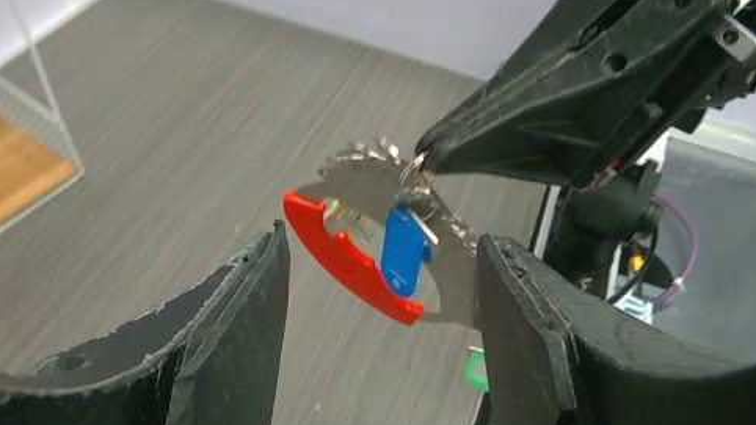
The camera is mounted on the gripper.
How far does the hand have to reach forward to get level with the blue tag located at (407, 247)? 2.5 in
